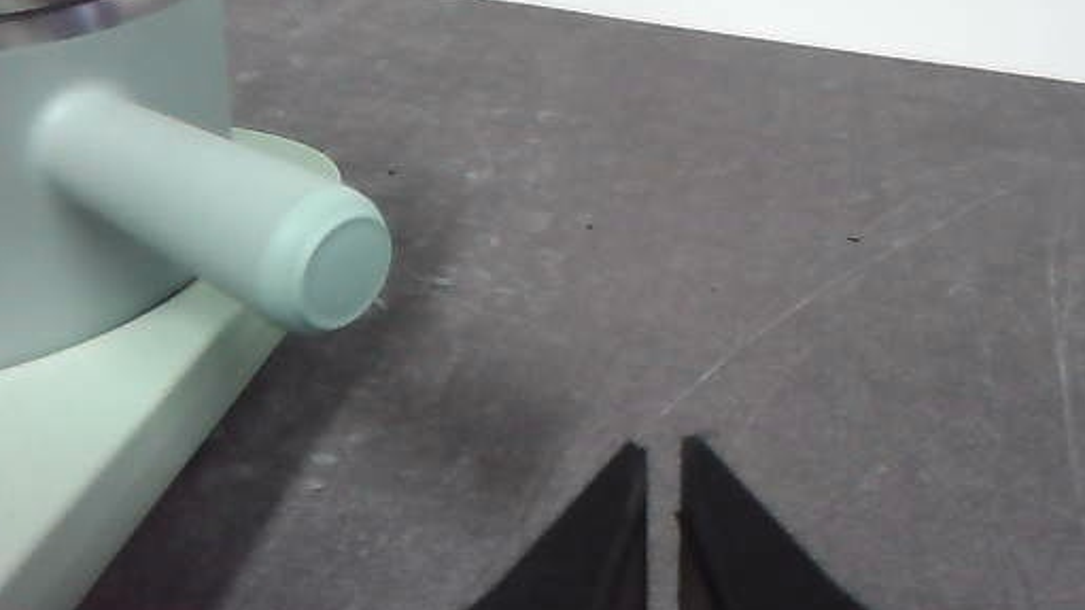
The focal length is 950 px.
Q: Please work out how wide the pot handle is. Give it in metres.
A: 0.028
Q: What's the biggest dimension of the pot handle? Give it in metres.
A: 0.086
